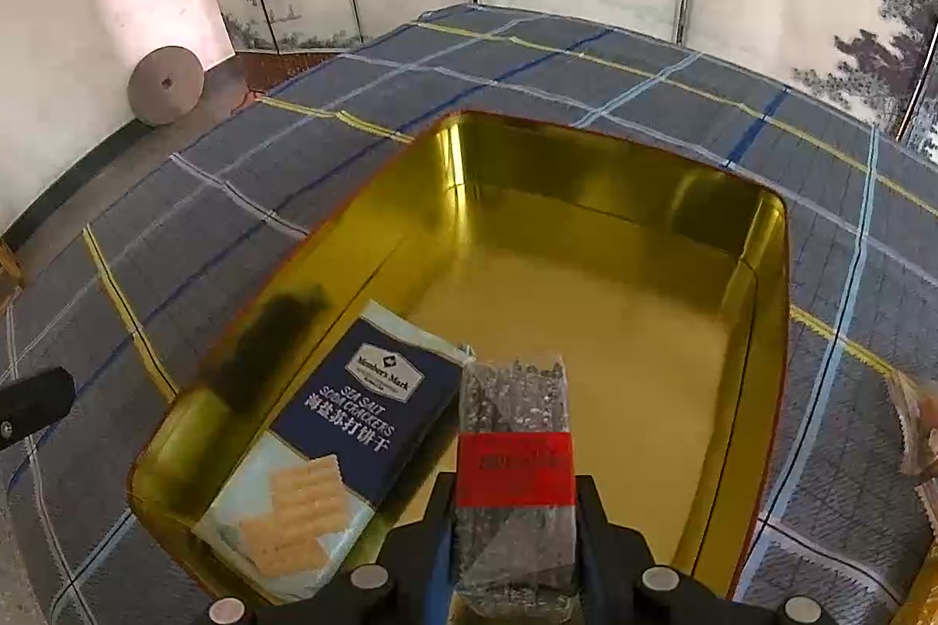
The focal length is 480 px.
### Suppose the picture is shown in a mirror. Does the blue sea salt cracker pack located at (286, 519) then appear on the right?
yes

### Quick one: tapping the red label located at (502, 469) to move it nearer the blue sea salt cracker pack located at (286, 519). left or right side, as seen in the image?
right

